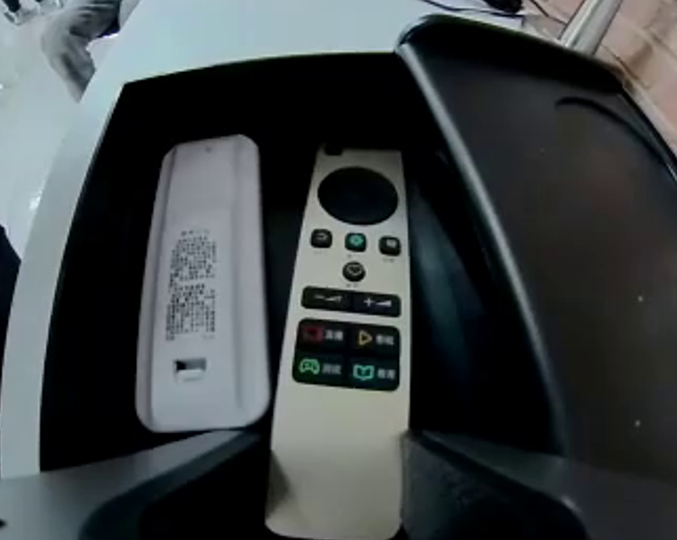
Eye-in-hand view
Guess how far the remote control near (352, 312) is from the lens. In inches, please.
Maybe 4.4 in.

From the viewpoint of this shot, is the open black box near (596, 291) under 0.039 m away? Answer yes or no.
no

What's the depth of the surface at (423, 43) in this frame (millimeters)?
Estimated at 120 mm.

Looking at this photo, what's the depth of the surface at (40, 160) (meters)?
Estimated at 1.107 m.

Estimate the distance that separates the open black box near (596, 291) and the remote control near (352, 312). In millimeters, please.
Somewhere around 79 mm.

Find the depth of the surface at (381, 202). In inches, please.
The depth is 5.3 in.

